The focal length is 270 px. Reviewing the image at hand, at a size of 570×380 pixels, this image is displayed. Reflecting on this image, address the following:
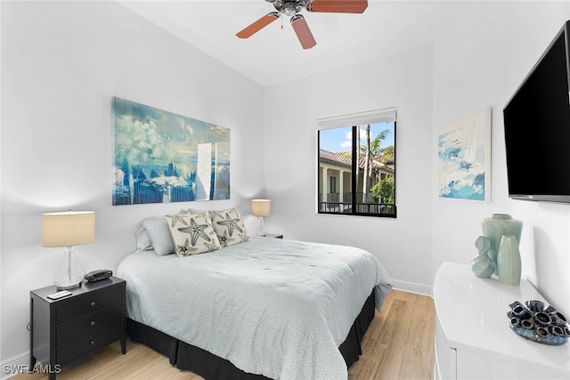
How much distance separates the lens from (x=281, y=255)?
250cm

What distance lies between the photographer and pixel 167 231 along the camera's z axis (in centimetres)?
260

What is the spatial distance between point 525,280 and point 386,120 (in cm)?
247

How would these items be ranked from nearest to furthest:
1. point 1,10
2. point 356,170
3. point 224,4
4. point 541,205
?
point 541,205, point 1,10, point 224,4, point 356,170

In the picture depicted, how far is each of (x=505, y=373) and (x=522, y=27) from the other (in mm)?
1980

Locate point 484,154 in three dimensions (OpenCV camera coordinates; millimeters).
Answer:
(1630, -290, 2203)

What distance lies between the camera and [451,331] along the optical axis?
1004mm

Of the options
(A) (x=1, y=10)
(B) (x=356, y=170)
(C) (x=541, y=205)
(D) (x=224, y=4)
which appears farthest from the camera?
(B) (x=356, y=170)

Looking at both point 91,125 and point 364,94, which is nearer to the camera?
point 91,125

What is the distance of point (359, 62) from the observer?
12.1 ft

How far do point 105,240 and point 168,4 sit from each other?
2265 mm

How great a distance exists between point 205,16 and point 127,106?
119 centimetres

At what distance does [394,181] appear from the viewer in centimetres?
356

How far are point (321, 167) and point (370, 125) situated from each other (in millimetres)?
931

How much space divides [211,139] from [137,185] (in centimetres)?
115

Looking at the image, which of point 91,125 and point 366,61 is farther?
point 366,61

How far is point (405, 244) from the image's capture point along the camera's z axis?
11.3 feet

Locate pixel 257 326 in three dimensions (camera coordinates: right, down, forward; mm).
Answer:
(-159, 799, 1584)

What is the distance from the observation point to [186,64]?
10.5 ft

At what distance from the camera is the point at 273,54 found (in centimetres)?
349

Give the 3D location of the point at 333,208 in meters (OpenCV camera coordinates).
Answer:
(0.74, 0.29, 4.12)

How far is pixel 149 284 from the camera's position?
2150 millimetres
